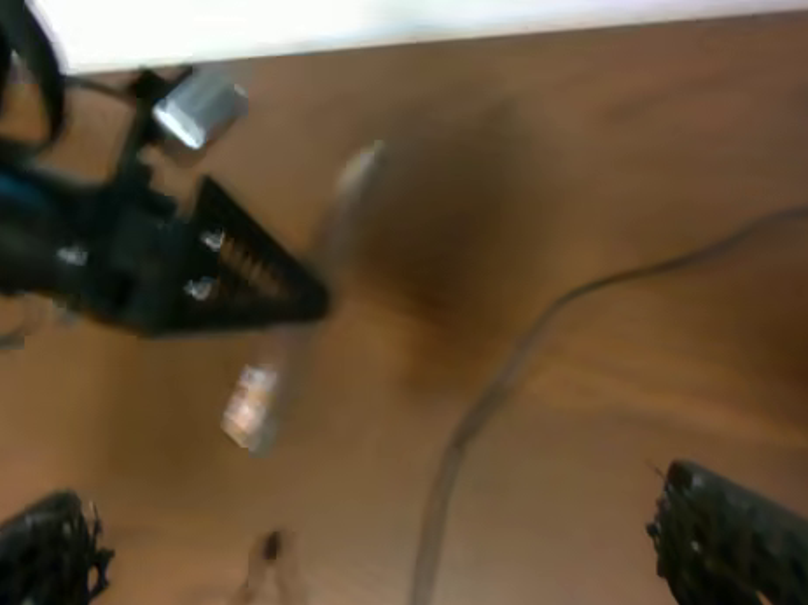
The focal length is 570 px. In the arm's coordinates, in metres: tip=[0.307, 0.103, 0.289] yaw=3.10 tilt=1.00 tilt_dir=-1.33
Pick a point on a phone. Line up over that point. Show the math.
Phone: pixel (259, 403)
Spot straight below the gripper: (557, 600)
Gap right in the picture ~ -0.103 m
Gap up in the picture ~ 0.079 m
Picture right, in the arm's axes = (cos(yaw), sin(yaw)) = (cos(3.10), sin(3.10)) = (-0.999, 0.042)
Picture up, in the arm's axes = (-sin(yaw), cos(yaw)) = (-0.042, -0.999)
Move = gap right * picture right + gap up * picture up = -0.103 * (-0.999, 0.042) + 0.079 * (-0.042, -0.999) = (0.100, -0.083) m
Target = tip + move = (0.307, 0.103) + (0.100, -0.083) = (0.407, 0.020) m
Distance to move = sqrt(0.100**2 + (-0.083)**2) = 0.130 m
Lined up before the move (within 0.02 m)? 0.130 >= 0.02, so no
